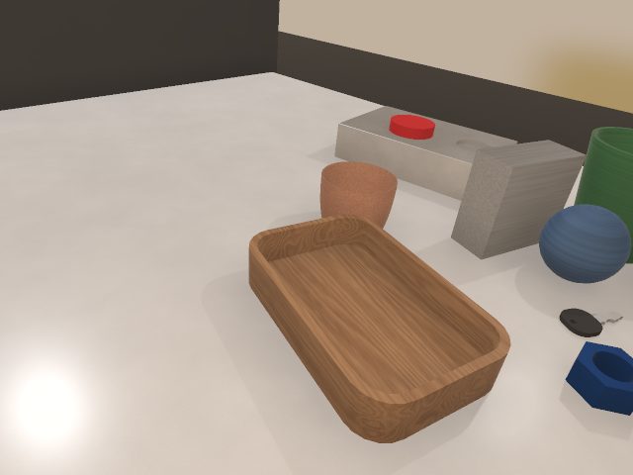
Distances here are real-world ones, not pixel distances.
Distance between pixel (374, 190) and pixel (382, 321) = 145 millimeters
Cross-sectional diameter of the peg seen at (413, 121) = 47 millimeters
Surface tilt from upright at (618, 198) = 9°
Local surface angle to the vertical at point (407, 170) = 0°
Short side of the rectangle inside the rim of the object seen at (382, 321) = 86 millimeters
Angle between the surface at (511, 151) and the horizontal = 0°
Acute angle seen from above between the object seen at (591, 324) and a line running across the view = 15°
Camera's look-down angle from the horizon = 32°
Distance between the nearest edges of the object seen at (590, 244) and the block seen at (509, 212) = 12 millimeters
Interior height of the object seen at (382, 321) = 23 millimeters
